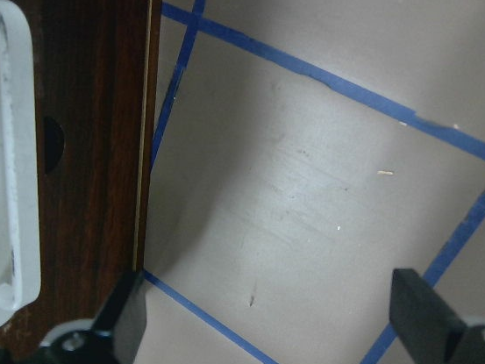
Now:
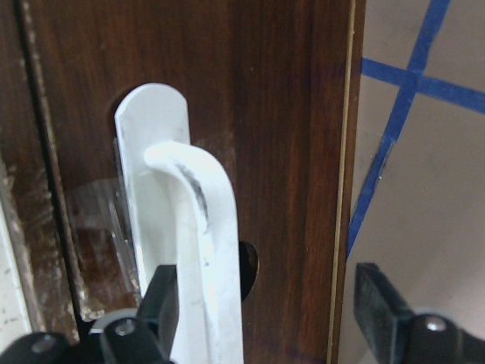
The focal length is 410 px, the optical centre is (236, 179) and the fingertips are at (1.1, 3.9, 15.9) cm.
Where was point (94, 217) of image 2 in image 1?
out of view
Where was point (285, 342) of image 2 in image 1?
[90, 227]
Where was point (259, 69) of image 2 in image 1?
out of view
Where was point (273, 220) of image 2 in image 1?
[79, 108]
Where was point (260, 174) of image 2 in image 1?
[67, 64]
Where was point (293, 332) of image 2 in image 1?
[98, 221]
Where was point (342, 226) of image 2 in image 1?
[146, 139]
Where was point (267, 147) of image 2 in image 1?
[75, 44]
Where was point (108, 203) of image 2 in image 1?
out of view
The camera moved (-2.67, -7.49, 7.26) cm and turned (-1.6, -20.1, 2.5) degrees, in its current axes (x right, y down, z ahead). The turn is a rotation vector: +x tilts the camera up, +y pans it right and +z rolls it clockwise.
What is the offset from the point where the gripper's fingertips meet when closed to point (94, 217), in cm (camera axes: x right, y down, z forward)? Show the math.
In image 1: out of view, so can't triangulate
Estimated depth ≈ 14.0 cm
Right of the camera = (x − centre x) × depth / focal length = (94 − 236) × 14.0 / 410 = -4.8 cm
Down from the camera = (y − centre y) × depth / focal length = (217 − 179) × 14.0 / 410 = 1.3 cm
From the fingertips = (right, down, depth) − fingertips = (-4.8, 1.3, 14.0) − (1.1, 3.9, 15.9) = (-5.9, -2.6, -1.9) cm
Between the fingers? no
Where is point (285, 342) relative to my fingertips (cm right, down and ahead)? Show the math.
In image 1: (90, 227)
Lens distortion: small
Without the rotation = (90, 227) rotated by (1.6, 20.1, -2.5) degrees = (242, 216)
Disparity in y = 216 − 342 = -126 px
Pixels from centre = 216 − 179 = 37 px
Depth = (focal length × move down − pixels from centre × move ahead) / disparity = (410 × (-7.49) − 37 × 7.26) / (-126) = (-3070.9 − 268.62) / (-126) = -3339.52 / (-126) = 26.5 cm
Right of the camera = (x − centre x) × depth / focal length = (285 − 236) × 26.5 / 410 = 3.2 cm
Down from the camera = (y − centre y) × depth / focal length = (342 − 179) × 26.5 / 410 = 10.5 cm
From the fingertips = (right, down, depth) − fingertips = (3.2, 10.5, 26.5) − (1.1, 3.9, 15.9) = (2.1, 6.6, 10.6) cm
Between the fingers? no
